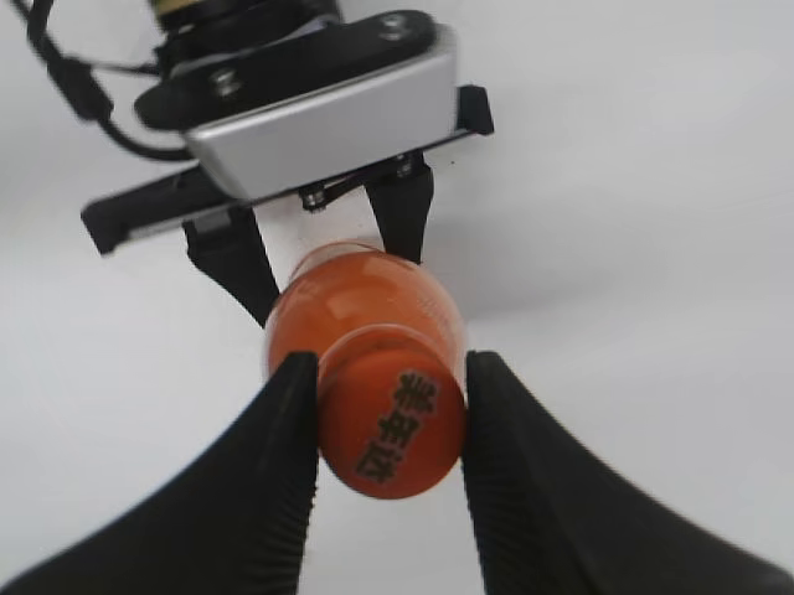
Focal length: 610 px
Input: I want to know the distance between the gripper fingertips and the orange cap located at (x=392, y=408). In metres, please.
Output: 0.012
